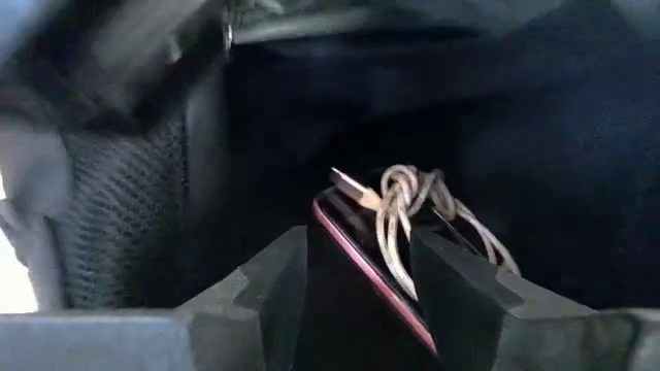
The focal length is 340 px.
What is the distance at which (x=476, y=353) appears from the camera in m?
0.066

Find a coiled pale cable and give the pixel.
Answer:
[414,206]

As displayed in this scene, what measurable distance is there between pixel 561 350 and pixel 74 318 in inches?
2.36

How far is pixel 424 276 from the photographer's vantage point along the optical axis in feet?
0.298

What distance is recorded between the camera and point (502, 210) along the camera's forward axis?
155mm

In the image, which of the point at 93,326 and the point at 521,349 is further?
the point at 521,349

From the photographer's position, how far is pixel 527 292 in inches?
2.51

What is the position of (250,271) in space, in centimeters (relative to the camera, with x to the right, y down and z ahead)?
(-1.7, 1.8, 7.2)

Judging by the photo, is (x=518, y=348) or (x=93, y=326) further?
(x=518, y=348)

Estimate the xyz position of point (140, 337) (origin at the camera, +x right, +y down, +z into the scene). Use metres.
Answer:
(-0.019, 0.015, 0.033)

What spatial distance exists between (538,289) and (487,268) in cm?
1.1

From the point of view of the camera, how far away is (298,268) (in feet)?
0.278

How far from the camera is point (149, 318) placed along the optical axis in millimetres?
34

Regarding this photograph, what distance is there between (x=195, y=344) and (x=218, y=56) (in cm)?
8.5

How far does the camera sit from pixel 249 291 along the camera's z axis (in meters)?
0.064

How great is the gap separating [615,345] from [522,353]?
18 millimetres

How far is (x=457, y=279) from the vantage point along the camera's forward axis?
0.073 metres

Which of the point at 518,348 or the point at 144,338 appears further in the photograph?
the point at 518,348
